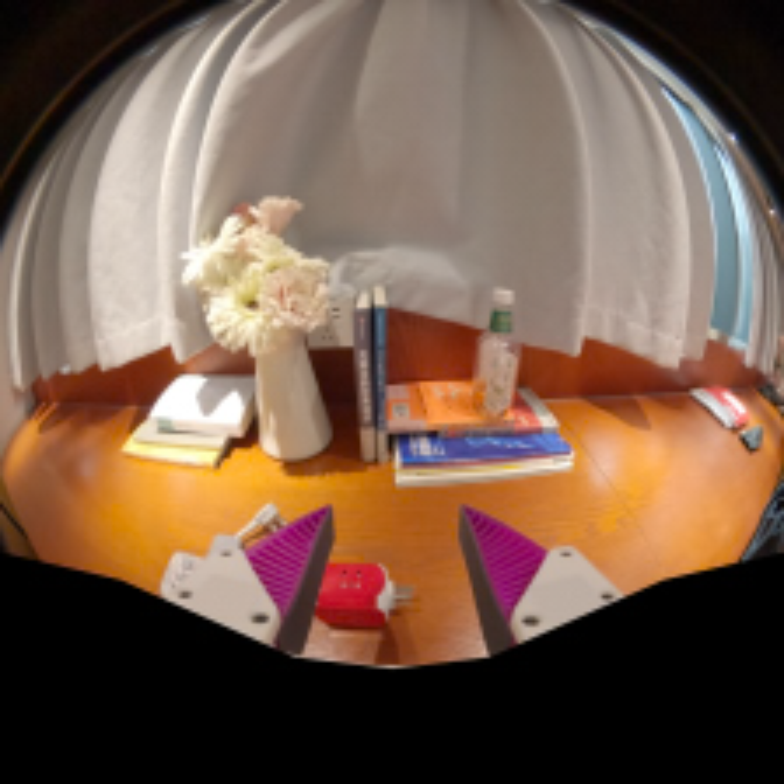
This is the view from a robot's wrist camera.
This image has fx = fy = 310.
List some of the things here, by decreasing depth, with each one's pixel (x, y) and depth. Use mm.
1. orange book: [446, 407], 509 mm
2. white power strip: [337, 330], 507 mm
3. white book: [194, 404], 490 mm
4. white book: [148, 432], 472 mm
5. blue book: [414, 449], 453 mm
6. white vase: [295, 425], 450 mm
7. yellow notepad: [166, 453], 441 mm
8. clear glass bottle: [495, 372], 439 mm
9. upright book: [362, 313], 363 mm
10. red power adapter: [362, 596], 217 mm

